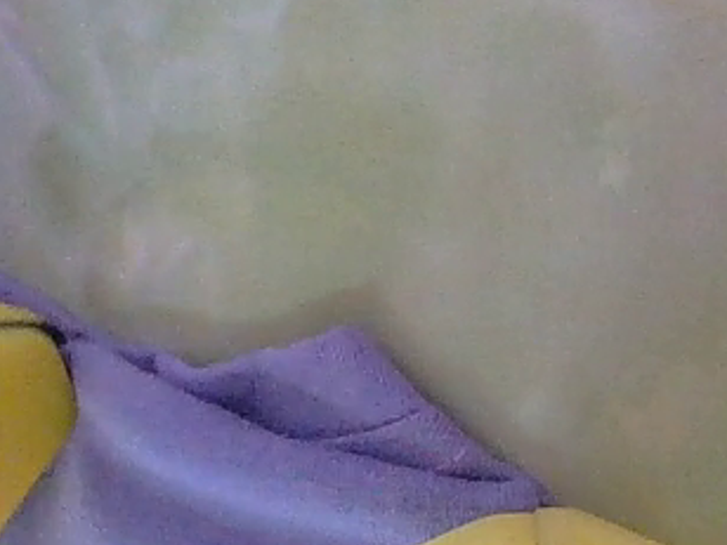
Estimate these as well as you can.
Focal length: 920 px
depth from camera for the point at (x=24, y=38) 141 millimetres
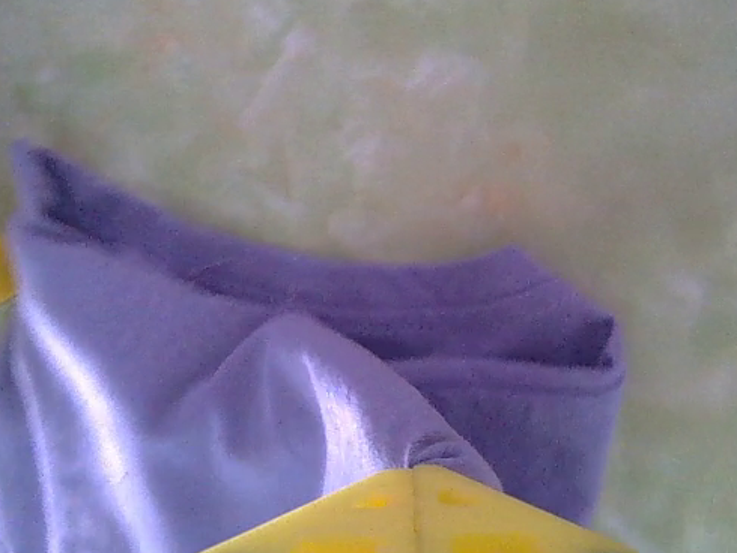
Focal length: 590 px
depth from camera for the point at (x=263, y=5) 165 millimetres
